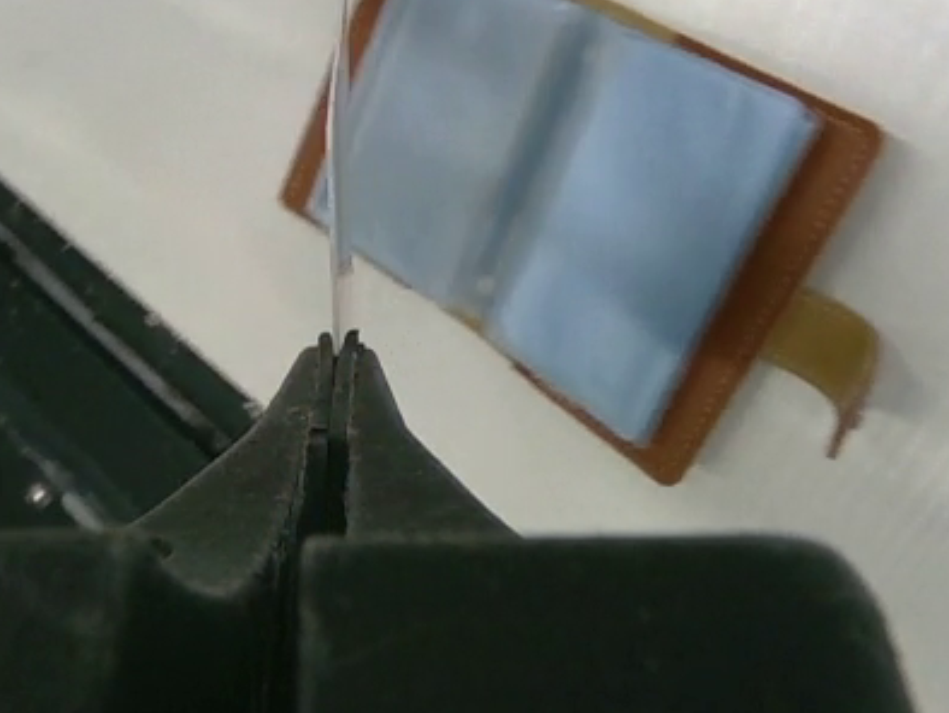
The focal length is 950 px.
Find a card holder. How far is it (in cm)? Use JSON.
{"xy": [600, 189], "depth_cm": 24.7}
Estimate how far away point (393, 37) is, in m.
0.29
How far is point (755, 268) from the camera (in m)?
0.22
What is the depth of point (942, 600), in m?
0.22
